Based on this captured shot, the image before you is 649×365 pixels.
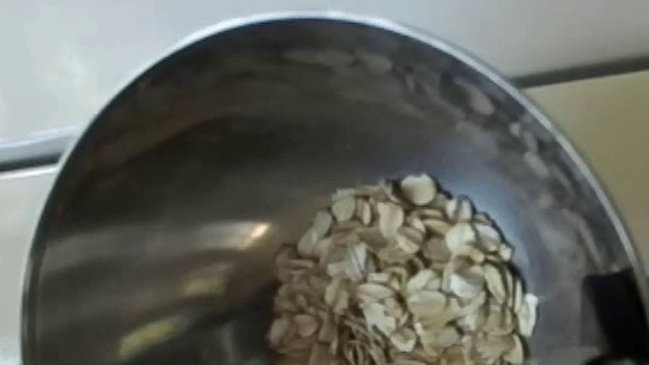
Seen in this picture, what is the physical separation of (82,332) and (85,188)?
1.28 inches

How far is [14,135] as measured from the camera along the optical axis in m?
0.291

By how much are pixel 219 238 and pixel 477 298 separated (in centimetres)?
6.3

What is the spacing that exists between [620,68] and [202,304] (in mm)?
127

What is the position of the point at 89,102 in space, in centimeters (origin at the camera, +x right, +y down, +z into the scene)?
(-6.9, -2.4, 28.3)

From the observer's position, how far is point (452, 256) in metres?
0.208

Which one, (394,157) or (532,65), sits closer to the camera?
(394,157)

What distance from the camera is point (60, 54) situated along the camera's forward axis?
0.287 metres

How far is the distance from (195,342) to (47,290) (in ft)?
0.120

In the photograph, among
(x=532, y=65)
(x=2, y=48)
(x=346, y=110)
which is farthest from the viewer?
(x=2, y=48)

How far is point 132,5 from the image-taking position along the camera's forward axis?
0.280 meters

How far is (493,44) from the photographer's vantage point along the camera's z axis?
24.3 centimetres

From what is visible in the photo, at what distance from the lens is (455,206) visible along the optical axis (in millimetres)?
207

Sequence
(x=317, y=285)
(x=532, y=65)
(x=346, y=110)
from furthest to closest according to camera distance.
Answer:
1. (x=532, y=65)
2. (x=317, y=285)
3. (x=346, y=110)

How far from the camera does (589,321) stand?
0.484ft

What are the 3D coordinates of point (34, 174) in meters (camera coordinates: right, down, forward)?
(-0.087, -0.002, 0.286)

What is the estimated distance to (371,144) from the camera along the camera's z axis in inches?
8.02

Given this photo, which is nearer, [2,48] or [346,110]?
[346,110]

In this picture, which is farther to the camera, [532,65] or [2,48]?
[2,48]

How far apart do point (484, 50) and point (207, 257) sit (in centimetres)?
9.5

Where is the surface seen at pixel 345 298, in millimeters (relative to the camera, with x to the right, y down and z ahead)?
(5, 28, 216)

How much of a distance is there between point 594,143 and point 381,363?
0.274 ft

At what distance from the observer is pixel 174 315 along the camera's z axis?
0.212 metres
